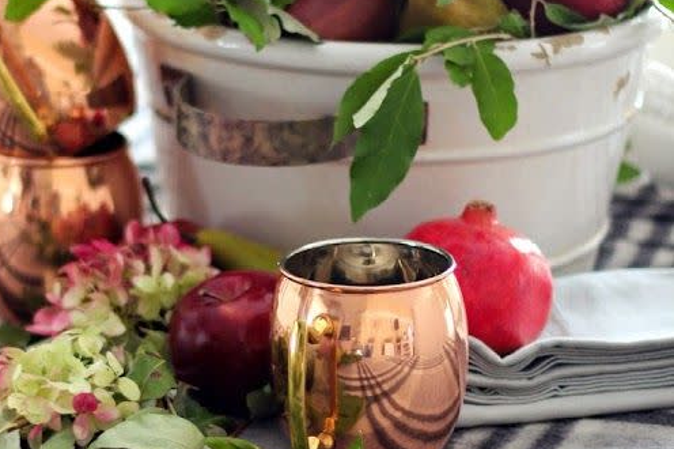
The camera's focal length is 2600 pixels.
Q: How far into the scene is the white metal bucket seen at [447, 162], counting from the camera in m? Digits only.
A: 1.37
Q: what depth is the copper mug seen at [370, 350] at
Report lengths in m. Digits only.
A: 1.21
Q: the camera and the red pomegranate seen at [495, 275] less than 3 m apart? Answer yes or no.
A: Yes
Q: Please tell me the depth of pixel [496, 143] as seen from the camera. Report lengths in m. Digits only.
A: 1.38
